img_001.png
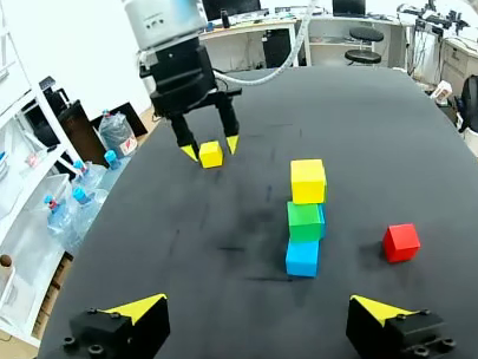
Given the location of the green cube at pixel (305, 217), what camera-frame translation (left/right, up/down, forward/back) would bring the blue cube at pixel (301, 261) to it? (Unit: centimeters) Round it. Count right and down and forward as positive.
[0, -4, 0]

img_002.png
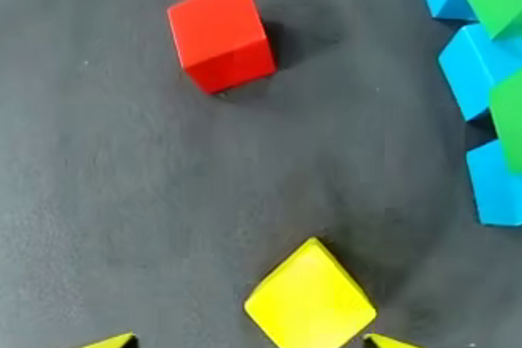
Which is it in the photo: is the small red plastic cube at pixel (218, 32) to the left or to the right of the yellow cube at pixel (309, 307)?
left

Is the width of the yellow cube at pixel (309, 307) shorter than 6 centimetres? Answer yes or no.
Yes

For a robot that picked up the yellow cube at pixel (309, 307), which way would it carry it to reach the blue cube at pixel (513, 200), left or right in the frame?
right

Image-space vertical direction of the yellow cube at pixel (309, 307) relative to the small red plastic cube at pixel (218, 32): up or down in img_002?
down

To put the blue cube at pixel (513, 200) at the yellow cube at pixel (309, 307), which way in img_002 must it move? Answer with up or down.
down

